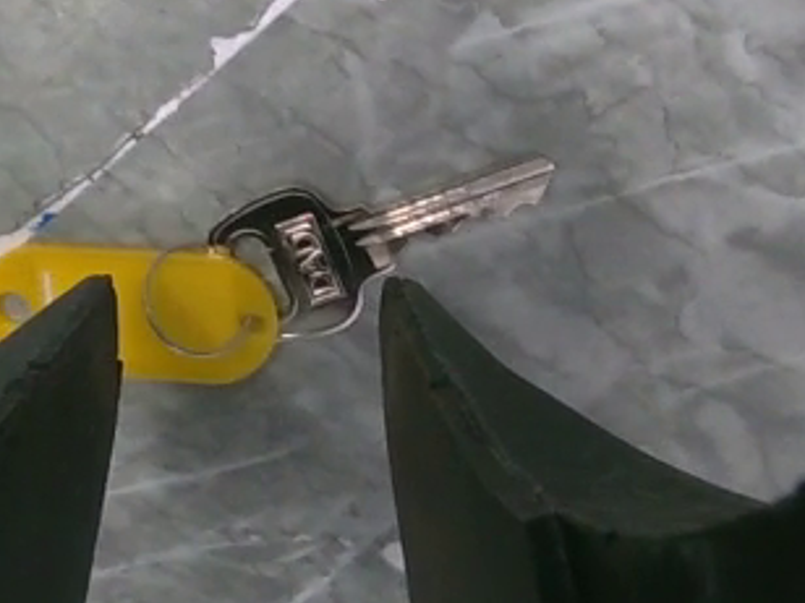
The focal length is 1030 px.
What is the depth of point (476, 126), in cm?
15.4
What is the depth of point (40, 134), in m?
0.16
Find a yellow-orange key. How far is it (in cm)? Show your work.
Location: (194, 311)
Edges: (126, 373), (129, 248)
Size in pixels = sqrt((129 - 126)^2 + (373 - 248)^2) = 125 px
Physical size: about 2.1 cm
Depth = focal length * physical size / size in pixels = 1030 * 2.1 / 125 = 17.3 cm
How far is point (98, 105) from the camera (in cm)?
15.7
